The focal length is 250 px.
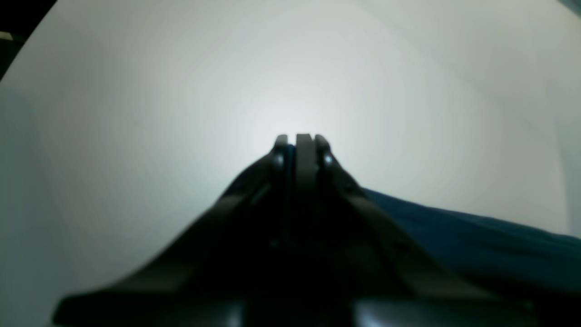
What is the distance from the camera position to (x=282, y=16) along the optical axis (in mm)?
284

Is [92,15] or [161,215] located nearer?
[161,215]

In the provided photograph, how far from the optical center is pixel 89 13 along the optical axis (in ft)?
0.855

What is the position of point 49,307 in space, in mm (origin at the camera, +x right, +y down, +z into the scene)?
(-164, 94, 160)

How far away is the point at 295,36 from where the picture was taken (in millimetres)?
273

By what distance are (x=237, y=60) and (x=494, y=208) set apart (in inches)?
11.15

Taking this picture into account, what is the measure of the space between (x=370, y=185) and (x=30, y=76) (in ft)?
1.079

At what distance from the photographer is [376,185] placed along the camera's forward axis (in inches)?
8.49

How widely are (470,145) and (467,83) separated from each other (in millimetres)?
80

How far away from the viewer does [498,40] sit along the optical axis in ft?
1.002

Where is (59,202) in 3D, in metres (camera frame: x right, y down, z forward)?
(-0.180, 0.028, 0.185)

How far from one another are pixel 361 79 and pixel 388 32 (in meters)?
0.085

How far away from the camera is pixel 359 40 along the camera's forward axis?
28.1 cm

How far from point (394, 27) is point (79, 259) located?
0.379 meters

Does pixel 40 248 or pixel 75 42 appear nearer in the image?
pixel 40 248

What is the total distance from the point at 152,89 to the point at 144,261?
153mm

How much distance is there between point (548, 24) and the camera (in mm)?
328

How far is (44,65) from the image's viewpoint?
23.1 cm

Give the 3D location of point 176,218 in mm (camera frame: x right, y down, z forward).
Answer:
(-91, 40, 189)

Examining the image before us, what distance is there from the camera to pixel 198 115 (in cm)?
22.4
